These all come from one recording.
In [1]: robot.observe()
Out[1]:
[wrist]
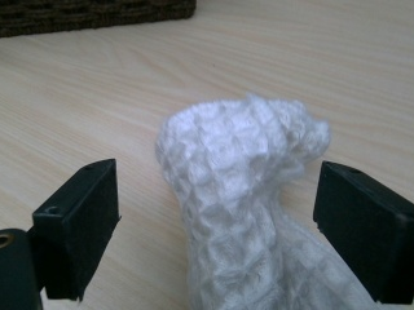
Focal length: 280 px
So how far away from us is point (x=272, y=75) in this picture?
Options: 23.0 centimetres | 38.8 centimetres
23.0 centimetres
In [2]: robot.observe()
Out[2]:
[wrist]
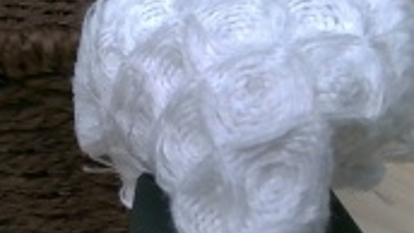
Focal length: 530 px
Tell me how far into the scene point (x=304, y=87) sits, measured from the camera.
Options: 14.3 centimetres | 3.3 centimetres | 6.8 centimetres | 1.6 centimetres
6.8 centimetres
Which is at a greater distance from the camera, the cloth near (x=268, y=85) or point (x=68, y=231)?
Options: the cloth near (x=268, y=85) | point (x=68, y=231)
point (x=68, y=231)
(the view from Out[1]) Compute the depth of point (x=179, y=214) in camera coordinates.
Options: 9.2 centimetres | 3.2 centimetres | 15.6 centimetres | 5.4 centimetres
15.6 centimetres
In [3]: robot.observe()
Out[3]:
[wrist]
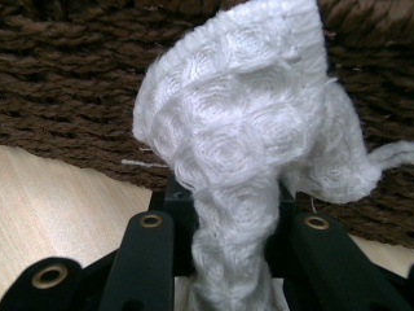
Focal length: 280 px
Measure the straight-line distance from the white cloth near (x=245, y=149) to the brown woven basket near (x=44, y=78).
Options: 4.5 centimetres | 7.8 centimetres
7.8 centimetres
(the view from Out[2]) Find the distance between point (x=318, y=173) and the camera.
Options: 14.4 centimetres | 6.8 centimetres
6.8 centimetres
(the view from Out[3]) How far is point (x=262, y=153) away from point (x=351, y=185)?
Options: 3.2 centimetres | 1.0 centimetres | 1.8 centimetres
3.2 centimetres
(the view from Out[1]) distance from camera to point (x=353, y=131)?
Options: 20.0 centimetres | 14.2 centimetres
20.0 centimetres
